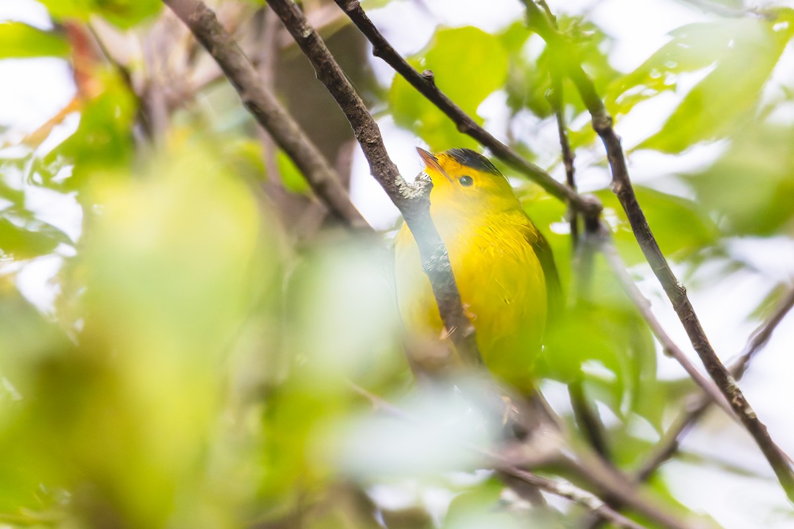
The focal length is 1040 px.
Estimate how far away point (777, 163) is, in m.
0.361
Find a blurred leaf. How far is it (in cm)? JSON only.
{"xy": [719, 86], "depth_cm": 30.4}
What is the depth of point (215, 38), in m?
0.351
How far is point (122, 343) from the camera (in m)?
0.300
